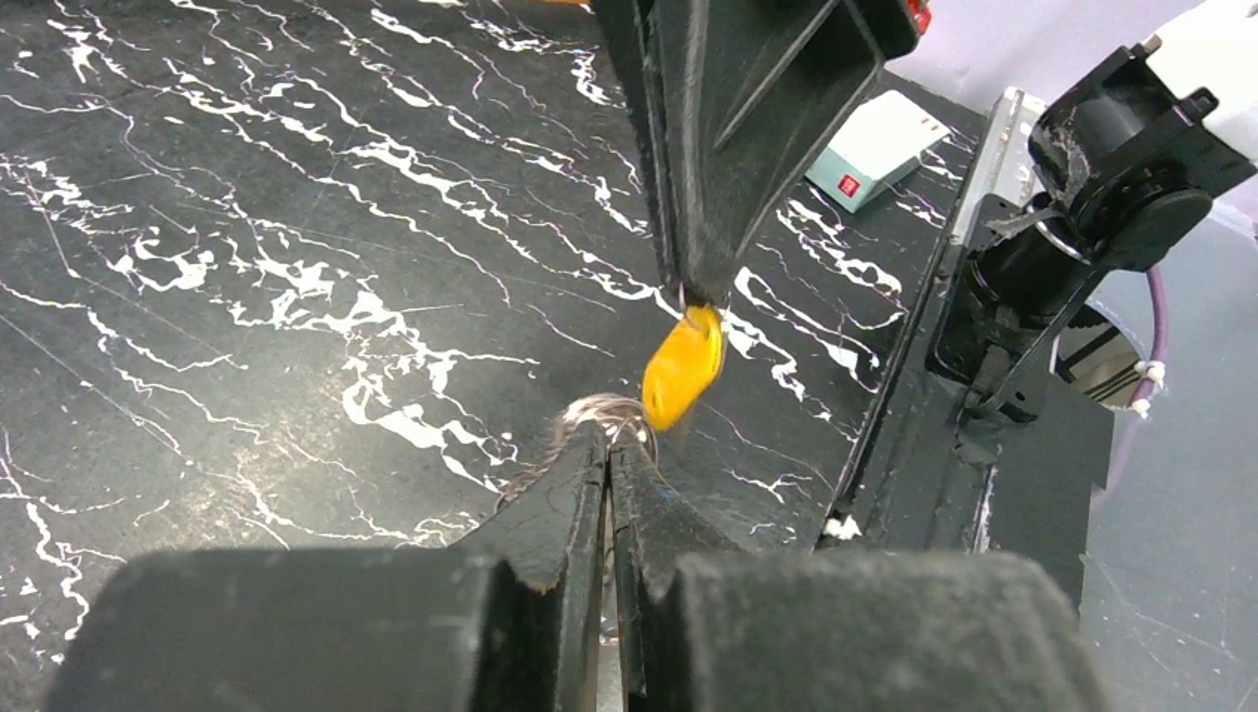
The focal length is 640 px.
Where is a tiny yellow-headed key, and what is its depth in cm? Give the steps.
Location: (683, 367)
Edges: (647, 417), (719, 319)
Apparent size = sqrt((719 - 647)**2 + (417 - 319)**2) = 122 px
Physical size ~ 3.3 cm
Depth = focal length * physical size / apparent size = 640 * 3.3 / 122 = 17.3 cm
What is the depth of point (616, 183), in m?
0.407
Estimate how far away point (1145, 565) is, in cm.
32.9
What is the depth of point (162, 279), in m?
0.299
